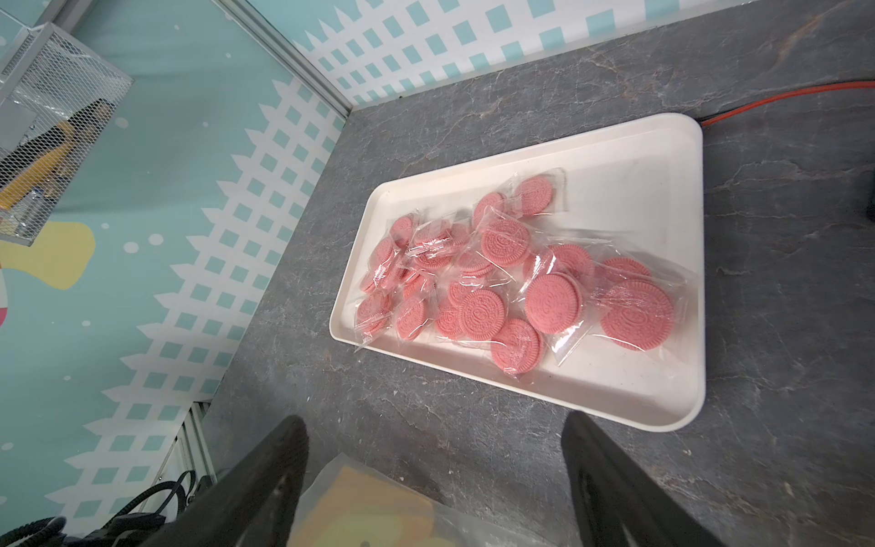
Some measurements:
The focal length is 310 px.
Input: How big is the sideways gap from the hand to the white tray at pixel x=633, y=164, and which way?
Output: 179 mm to the right
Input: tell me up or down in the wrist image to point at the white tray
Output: up
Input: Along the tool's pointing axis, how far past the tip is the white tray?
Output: 219 mm
